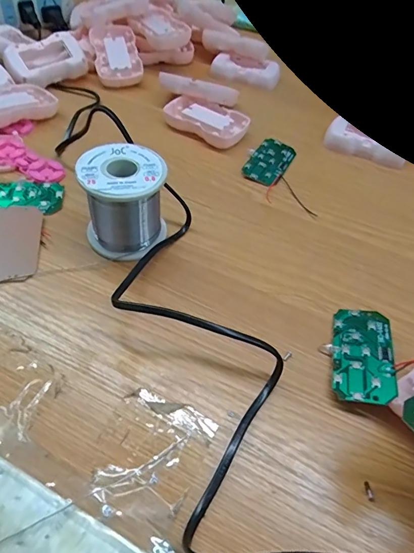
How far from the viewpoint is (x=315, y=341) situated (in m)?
0.277

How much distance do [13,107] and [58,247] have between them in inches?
7.44

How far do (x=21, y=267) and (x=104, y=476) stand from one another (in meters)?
0.162

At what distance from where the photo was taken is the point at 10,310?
0.904 ft

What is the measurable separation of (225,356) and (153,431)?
6.6 centimetres

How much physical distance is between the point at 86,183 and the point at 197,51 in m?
0.368

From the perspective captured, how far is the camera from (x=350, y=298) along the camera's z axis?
303 mm

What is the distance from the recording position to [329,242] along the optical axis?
342 mm

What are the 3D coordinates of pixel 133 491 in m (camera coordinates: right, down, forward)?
(-0.038, 0.111, 0.209)

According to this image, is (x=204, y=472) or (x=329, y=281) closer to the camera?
(x=204, y=472)

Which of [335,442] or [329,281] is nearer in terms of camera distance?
[335,442]

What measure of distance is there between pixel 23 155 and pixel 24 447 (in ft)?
0.876

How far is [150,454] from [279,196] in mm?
251

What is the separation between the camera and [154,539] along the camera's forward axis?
19.6 centimetres

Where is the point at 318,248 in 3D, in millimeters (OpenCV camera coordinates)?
(93, -23, 335)

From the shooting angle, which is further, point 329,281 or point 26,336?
point 329,281

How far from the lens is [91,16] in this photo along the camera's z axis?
1.647 feet

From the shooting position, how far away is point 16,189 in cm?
34.9

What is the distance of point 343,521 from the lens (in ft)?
0.686

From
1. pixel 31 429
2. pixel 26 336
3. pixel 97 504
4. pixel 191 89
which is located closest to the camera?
pixel 97 504

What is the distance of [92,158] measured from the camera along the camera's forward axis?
28.9 centimetres

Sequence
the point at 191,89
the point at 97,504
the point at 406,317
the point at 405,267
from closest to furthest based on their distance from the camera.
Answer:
the point at 97,504 < the point at 406,317 < the point at 405,267 < the point at 191,89

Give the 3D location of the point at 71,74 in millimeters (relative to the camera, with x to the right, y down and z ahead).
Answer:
(-160, -240, 477)
